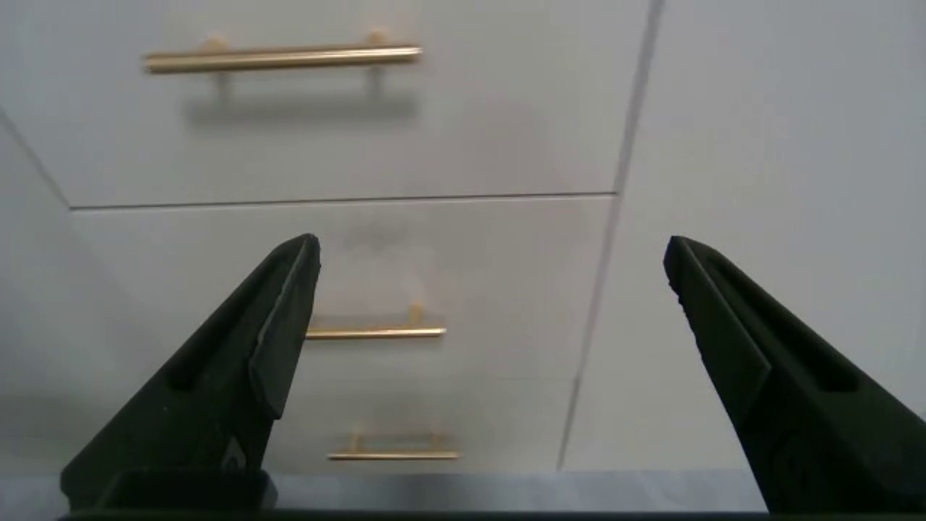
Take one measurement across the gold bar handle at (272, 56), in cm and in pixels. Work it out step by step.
True size ≈ 14.0 cm
Edges: (143, 62), (421, 51)
Size in the image = √((421 - 143)² + (62 - 51)²) = 278 px
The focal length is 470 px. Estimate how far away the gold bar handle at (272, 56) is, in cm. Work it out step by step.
Depth = focal length × true size / size in the image = 470 × 14.0 / 278 = 23.7 cm
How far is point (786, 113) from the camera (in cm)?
28.1
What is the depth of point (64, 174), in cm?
31.4
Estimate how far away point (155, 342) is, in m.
0.438
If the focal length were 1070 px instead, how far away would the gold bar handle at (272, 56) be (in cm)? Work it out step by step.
Depth = focal length × true size / size in the image = 1070 × 14.0 / 278 = 53.9 cm
